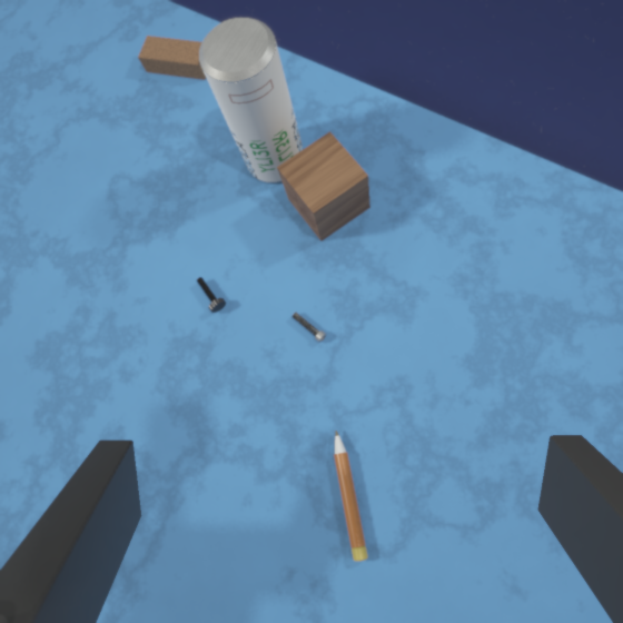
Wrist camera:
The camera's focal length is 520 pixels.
aligned with the bolt at (213, 298) within 2 inches? (yes/no) -> No
how much to nudge the hand left or right for the pen
No need to be exact. Tell me briefly. -> Best guess: 1 inch to the right.
Work out how far left or right the spot at (1, 419) is from the claw. No need to be exact. Tell me briefly. -> 10 inches to the left, more or less.
What forward distance along the gripper's pointing direction separates the fingertips from the block at (326, 186)? No need to be exact. Tell me briefly. -> Roughly 12 inches ahead of the tips.
What about the bolt at (309, 327), within 5 inches of the jaw tips? (yes/no) -> No
how far forward must the claw go to be level with the spot at (239, 406)
No need to be exact. Tell me briefly. -> 11 inches or so.
how much further forward from fingertips to the can
No need to be exact. Tell me briefly. -> 11 inches along the approach axis.
